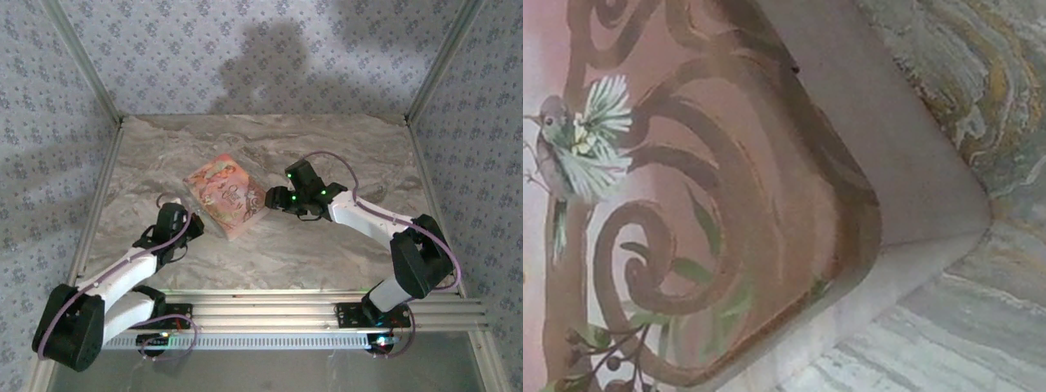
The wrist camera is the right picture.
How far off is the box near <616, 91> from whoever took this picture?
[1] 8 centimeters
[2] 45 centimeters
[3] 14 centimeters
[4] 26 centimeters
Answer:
[3]
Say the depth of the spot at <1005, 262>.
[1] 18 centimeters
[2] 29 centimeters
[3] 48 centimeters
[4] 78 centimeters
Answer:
[1]
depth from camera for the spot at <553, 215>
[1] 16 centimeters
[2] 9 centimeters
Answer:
[1]
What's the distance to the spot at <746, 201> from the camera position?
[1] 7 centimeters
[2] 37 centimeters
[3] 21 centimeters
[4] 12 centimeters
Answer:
[4]
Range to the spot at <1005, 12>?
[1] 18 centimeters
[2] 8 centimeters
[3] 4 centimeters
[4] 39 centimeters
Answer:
[1]
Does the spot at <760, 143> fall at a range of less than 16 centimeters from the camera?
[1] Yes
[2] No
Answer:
[1]
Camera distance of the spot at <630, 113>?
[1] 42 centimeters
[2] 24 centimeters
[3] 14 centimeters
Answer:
[3]
